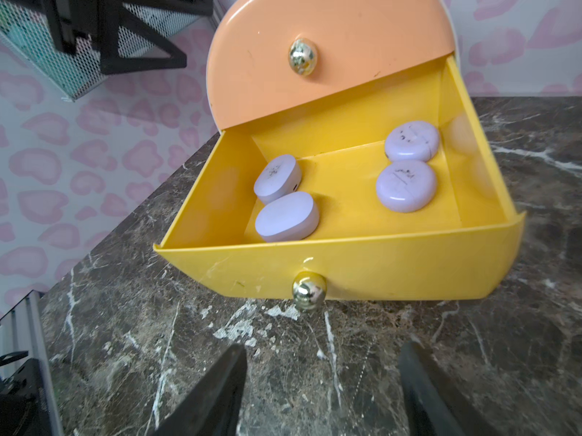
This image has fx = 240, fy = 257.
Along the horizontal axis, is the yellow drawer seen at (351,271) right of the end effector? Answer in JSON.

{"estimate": true}

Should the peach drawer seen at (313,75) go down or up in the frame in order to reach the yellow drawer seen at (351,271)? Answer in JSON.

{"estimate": "down"}

